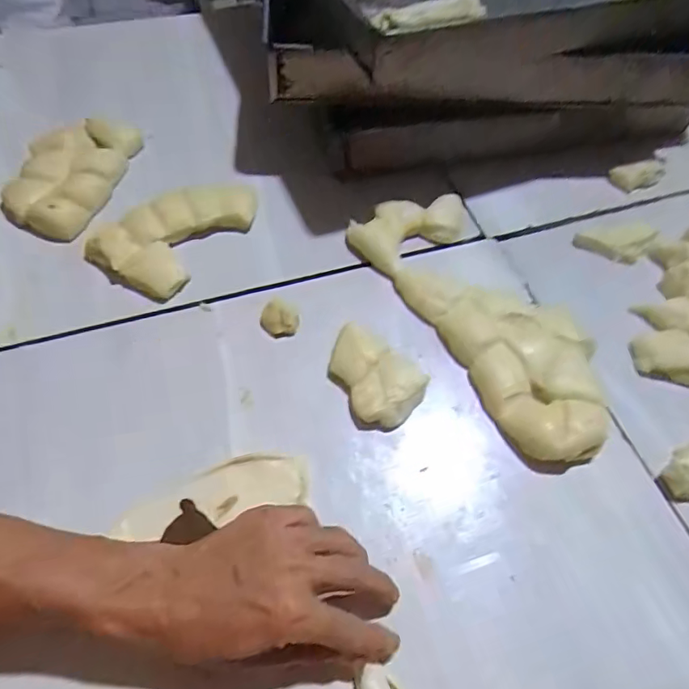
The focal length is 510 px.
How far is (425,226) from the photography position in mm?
506

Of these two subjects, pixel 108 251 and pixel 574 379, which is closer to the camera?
pixel 574 379

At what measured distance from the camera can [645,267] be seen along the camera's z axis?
19.73 inches

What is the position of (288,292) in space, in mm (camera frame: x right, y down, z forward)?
(-51, -48, 468)

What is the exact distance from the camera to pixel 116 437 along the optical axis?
44.5 cm

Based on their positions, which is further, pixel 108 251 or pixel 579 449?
pixel 108 251

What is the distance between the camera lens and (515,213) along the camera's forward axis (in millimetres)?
537

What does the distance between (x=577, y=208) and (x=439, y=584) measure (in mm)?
404

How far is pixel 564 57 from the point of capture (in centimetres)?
49.0

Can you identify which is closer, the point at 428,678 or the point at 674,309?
the point at 428,678

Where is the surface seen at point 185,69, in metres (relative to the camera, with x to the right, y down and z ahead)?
(-0.268, -0.463, 0.866)

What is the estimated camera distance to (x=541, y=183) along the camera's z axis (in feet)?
1.863

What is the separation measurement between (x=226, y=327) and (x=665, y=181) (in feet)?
1.662

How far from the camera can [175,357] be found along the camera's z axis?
1.458 feet

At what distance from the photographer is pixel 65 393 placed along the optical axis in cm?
43.5

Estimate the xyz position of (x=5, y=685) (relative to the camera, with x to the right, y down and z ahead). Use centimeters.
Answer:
(-22.4, 22.5, 33.9)

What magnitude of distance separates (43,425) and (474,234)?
43.5 centimetres

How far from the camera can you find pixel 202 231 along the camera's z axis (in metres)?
0.487

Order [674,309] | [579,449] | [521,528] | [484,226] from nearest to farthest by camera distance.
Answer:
[579,449] < [521,528] < [674,309] < [484,226]

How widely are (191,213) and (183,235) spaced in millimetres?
23

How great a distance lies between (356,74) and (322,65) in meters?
0.033

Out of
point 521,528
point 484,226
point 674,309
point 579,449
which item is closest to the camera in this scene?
point 579,449

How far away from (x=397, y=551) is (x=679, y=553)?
0.217 m
